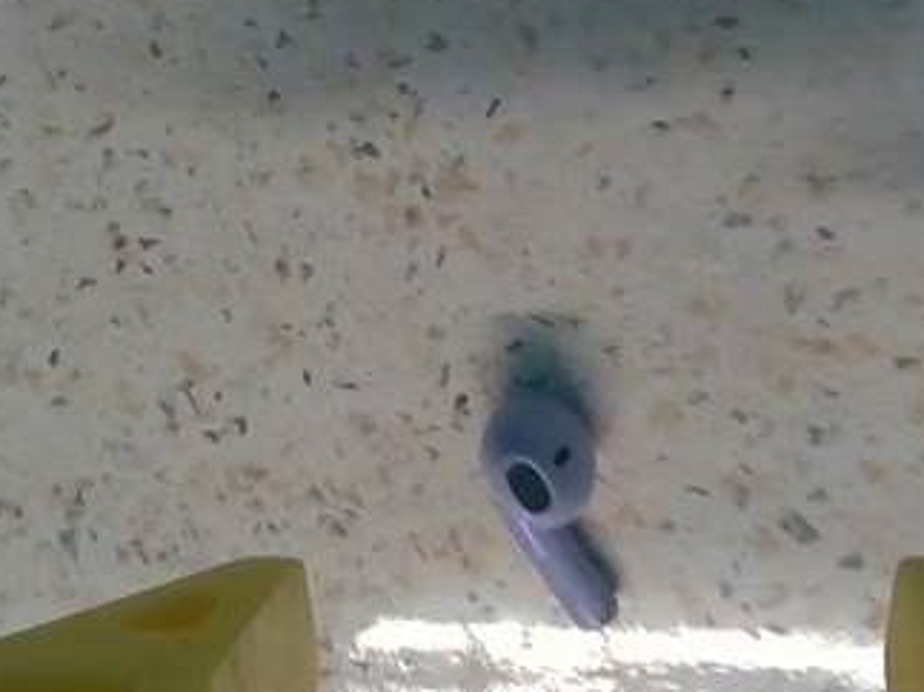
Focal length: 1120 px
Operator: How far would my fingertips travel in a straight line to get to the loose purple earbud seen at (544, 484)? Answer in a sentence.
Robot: The loose purple earbud seen at (544, 484) is located 35 mm from the end effector's fingertips.
